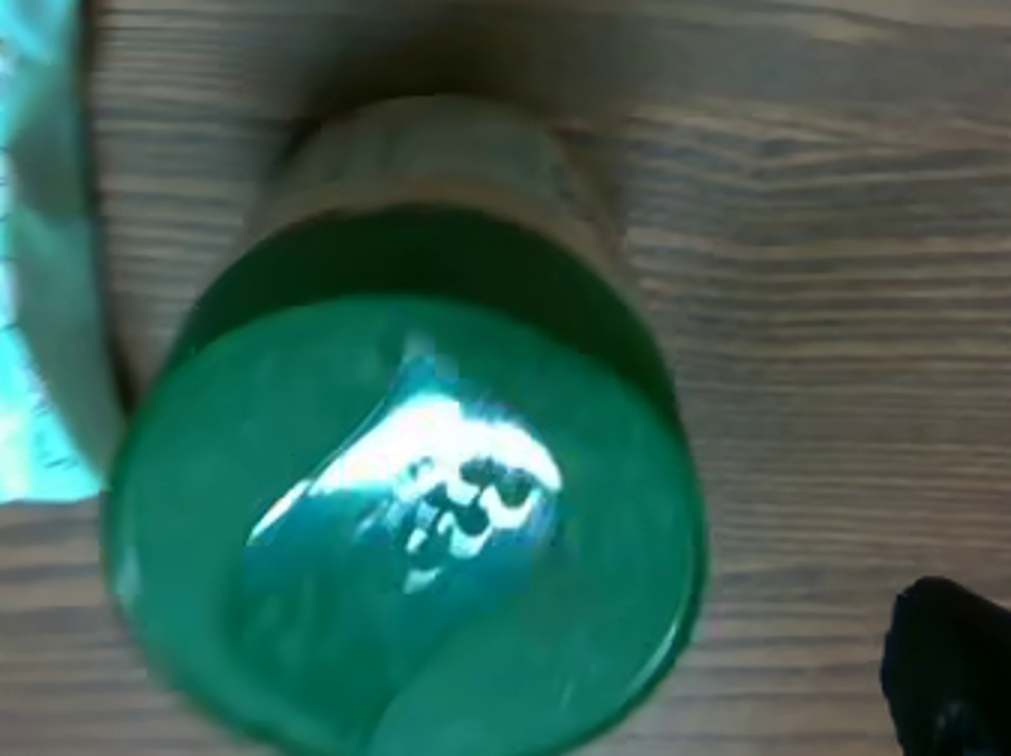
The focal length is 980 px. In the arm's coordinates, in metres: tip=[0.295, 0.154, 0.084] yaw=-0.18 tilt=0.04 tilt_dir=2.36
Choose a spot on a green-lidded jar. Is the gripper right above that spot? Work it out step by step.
Green-lidded jar: at (409, 526)
Where the gripper would land: (426, 586)
Offset right in the picture ≈ -0.001 m
Offset up in the picture ≈ 0.007 m
Picture right, in the arm's axes = (cos(yaw), sin(yaw)) = (cos(-0.18), sin(-0.18)) = (0.984, -0.179)
Picture up, in the arm's axes = (-sin(yaw), cos(yaw)) = (0.179, 0.984)
Move = offset right × picture right + offset up × picture up = -0.001 × (0.984, -0.179) + 0.007 × (0.179, 0.984) = (0.000, 0.007) m
New position = tip + move = (0.295, 0.154) + (0.000, 0.007) = (0.295, 0.161) m
Distance to move = √(0.000² + 0.007²) = 0.007 m
Lined up (within 0.02 m)? 0.007 < 0.02, so yes
